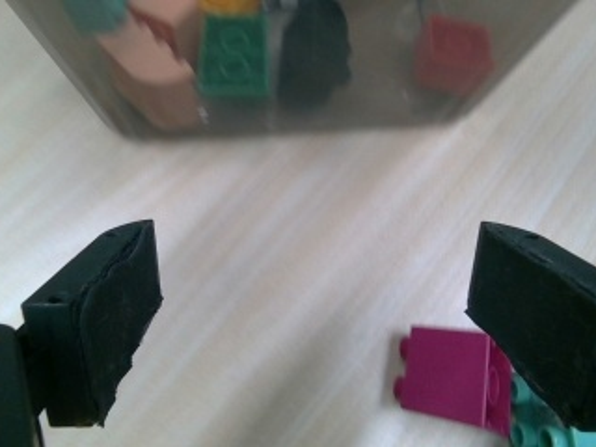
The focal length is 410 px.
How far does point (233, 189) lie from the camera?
7.67 inches

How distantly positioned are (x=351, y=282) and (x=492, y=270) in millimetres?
95

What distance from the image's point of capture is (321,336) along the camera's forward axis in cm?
17.1

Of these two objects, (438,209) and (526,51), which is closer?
(526,51)

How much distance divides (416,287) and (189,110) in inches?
5.08

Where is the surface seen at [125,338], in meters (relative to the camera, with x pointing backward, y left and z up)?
(-0.078, 0.034, -0.023)

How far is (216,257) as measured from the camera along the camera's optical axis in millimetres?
181

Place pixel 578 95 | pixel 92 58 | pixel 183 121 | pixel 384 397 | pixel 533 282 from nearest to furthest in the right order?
pixel 533 282
pixel 92 58
pixel 384 397
pixel 183 121
pixel 578 95

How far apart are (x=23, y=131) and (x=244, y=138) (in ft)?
0.372

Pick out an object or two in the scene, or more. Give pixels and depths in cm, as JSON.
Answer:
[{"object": "magenta brick", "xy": [447, 373], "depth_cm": 14.7}]

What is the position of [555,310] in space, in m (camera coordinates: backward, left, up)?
(-0.074, -0.046, -0.016)

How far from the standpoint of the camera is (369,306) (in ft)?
0.583

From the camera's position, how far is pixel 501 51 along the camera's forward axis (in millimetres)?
164

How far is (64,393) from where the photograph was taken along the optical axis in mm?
66

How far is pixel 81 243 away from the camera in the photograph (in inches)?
7.06

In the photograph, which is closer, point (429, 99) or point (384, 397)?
point (384, 397)

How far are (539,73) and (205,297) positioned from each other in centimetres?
22.2

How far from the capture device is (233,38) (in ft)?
0.461
